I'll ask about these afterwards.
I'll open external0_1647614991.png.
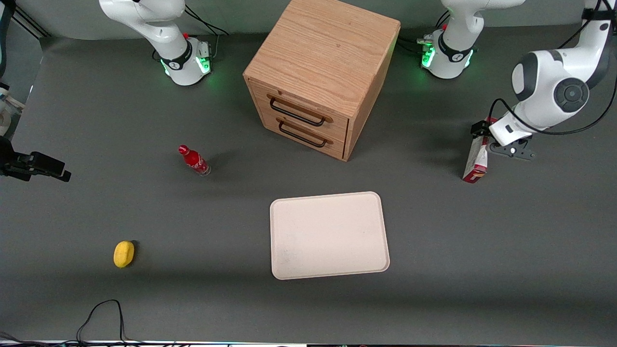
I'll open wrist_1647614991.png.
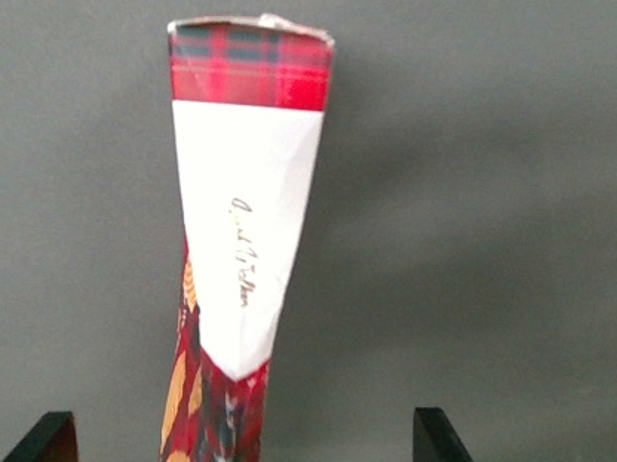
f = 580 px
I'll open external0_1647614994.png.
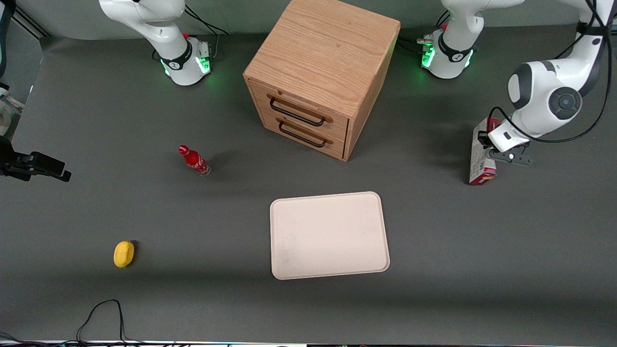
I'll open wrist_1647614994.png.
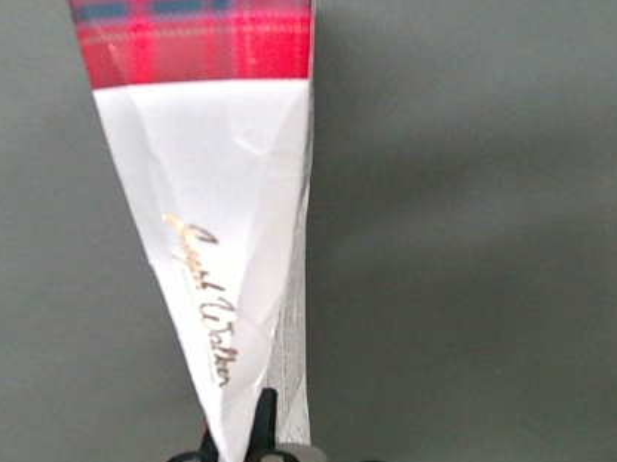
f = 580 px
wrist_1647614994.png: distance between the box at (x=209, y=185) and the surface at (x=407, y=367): 17.3 cm.
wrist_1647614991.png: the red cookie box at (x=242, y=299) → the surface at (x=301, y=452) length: 18.6 cm.
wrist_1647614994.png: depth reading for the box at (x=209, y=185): 12.0 cm.
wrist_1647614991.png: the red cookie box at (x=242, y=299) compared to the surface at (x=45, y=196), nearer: The red cookie box at (x=242, y=299).
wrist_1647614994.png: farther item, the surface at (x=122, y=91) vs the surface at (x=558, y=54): The surface at (x=558, y=54).
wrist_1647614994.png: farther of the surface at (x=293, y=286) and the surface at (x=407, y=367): The surface at (x=407, y=367).
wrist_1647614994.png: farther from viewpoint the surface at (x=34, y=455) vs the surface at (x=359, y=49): The surface at (x=34, y=455).
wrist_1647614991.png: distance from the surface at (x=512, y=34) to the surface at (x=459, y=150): 5.2 cm.
